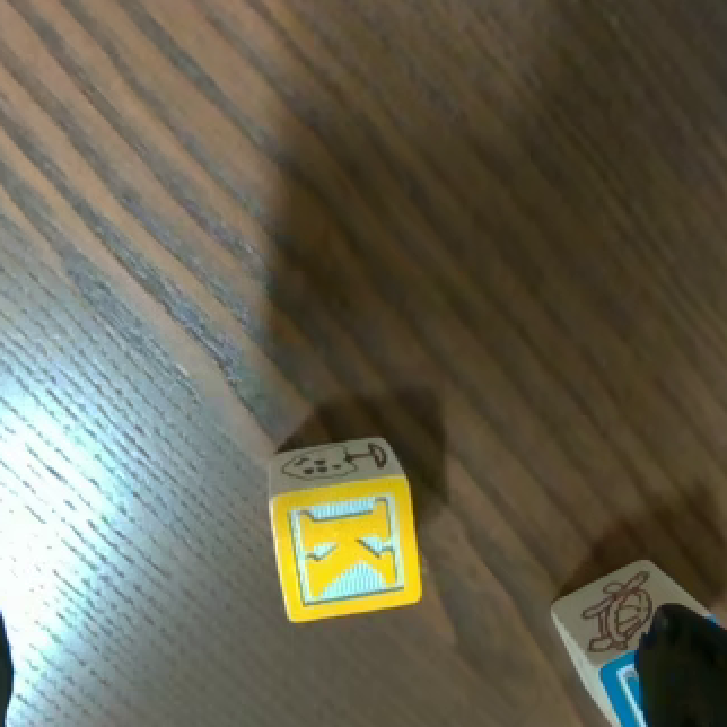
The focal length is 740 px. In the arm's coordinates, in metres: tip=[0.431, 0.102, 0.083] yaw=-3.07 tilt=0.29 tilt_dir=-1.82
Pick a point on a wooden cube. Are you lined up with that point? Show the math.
Wooden cube: at (342, 509)
Spot straight below the gripper: (287, 499)
Offset right in the image ≈ 0.012 m
Offset up in the image ≈ -0.002 m
Image right, in the arm's axes = (cos(yaw), sin(yaw)) = (cos(-3.07), sin(-3.07)) = (-0.997, -0.072)
Image up, in the arm's axes = (-sin(yaw), cos(yaw)) = (0.072, -0.997)
Move = offset right × image right + offset up × image up = 0.012 × (-0.997, -0.072) + (-0.002) × (0.072, -0.997) = (-0.012, 0.001) m
Target = tip + move = (0.431, 0.102) + (-0.012, 0.001) = (0.419, 0.103) m
Distance to move = √((-0.012)² + 0.001²) = 0.012 m
Lined up (within 0.02 m)? 0.012 < 0.02, so yes
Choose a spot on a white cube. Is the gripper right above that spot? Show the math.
White cube: at (601, 615)
Spot straight below the gripper: (287, 499)
Offset right in the image ≈ 0.081 m
Offset up in the image ≈ -0.037 m
Image right, in the arm's axes = (cos(yaw), sin(yaw)) = (cos(-3.07), sin(-3.07)) = (-0.997, -0.072)
Image up, in the arm's axes = (-sin(yaw), cos(yaw)) = (0.072, -0.997)
Move = offset right × image right + offset up × image up = 0.081 × (-0.997, -0.072) + (-0.037) × (0.072, -0.997) = (-0.083, 0.031) m
Target = tip + move = (0.431, 0.102) + (-0.083, 0.031) = (0.348, 0.133) m
Distance to move = √((-0.083)² + 0.031²) = 0.089 m
Lined up (within 0.02 m)? 0.089 ≥ 0.02, so no
